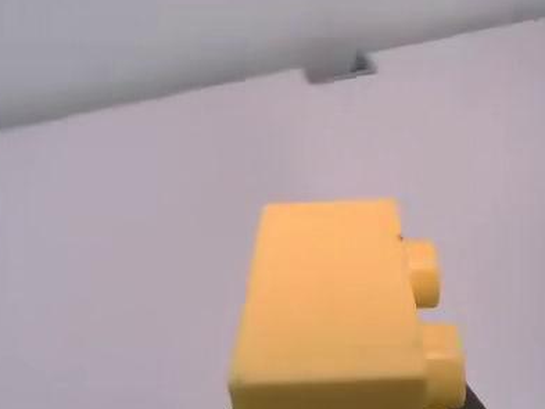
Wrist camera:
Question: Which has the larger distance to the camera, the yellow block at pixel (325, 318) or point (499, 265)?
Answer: Point (499, 265), by depth.

